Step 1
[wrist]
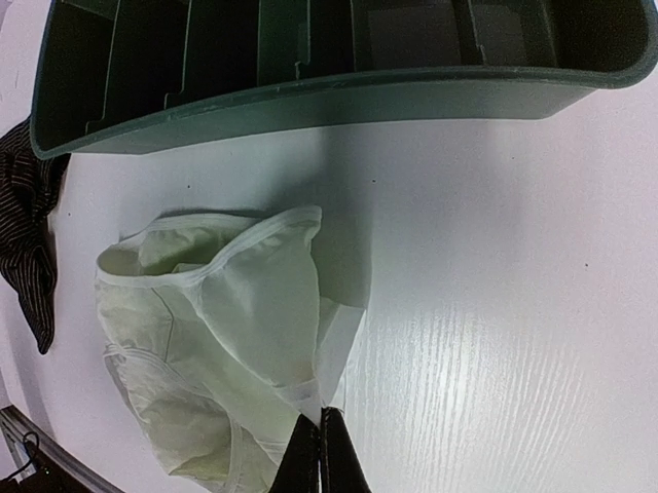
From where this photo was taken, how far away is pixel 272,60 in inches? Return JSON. {"answer_in": 7.4}
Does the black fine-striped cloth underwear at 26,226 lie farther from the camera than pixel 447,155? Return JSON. {"answer": true}
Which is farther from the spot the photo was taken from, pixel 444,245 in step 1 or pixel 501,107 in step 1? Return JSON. {"answer": "pixel 444,245 in step 1"}
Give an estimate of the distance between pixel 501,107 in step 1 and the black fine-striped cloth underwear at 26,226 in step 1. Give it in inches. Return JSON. {"answer_in": 15.4}
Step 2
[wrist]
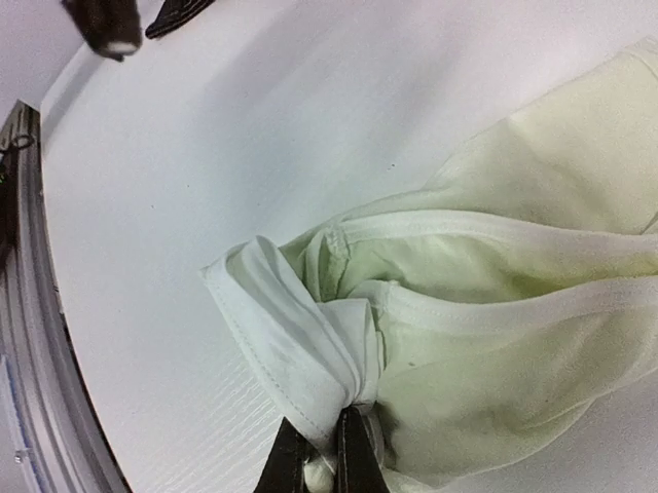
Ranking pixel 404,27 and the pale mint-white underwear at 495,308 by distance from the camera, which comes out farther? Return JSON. {"answer": "pixel 404,27"}
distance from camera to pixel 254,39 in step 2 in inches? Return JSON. {"answer_in": 7.0}
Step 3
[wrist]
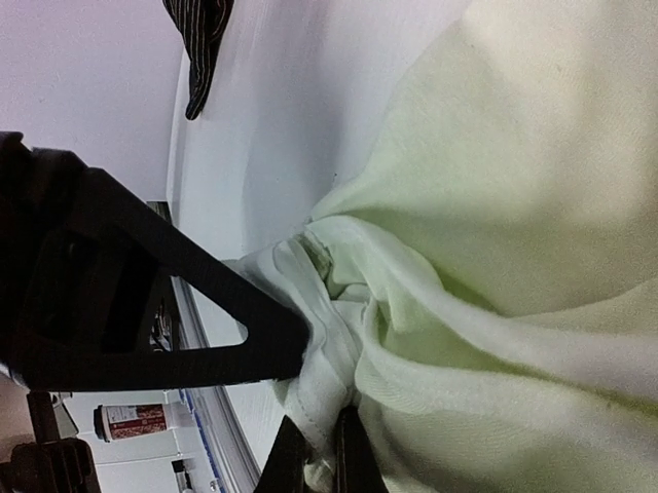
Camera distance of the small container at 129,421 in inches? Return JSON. {"answer_in": 25.1}
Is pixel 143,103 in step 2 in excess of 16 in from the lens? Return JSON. {"answer": false}
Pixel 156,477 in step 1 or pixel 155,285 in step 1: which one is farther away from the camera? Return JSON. {"answer": "pixel 156,477 in step 1"}
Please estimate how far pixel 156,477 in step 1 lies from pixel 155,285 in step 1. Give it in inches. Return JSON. {"answer_in": 9.7}
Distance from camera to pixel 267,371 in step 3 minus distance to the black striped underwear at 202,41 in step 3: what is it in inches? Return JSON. {"answer_in": -5.8}
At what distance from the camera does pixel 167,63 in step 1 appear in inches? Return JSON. {"answer_in": 7.6}
